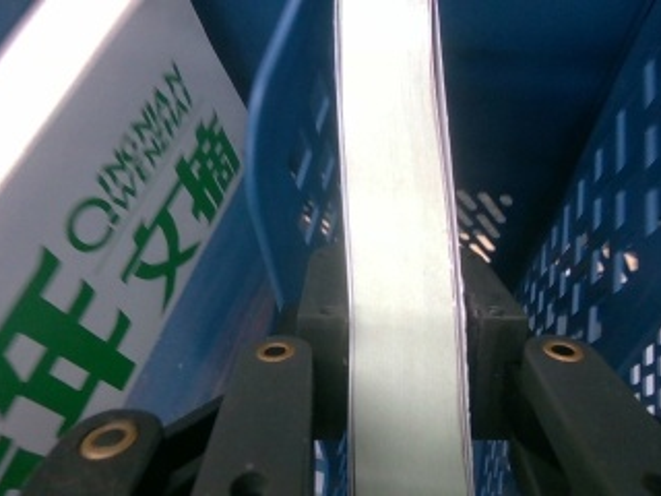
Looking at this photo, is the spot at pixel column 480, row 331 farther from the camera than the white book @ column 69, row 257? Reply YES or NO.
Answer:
NO
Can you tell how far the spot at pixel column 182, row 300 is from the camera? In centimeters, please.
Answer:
16.9 cm
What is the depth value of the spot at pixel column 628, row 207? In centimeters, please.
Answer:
10.7 cm
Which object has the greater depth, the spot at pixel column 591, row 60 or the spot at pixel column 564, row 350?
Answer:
the spot at pixel column 591, row 60
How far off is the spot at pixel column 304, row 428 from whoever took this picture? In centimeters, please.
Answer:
5.5 cm
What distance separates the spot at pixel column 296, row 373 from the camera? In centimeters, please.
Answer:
6.6 cm
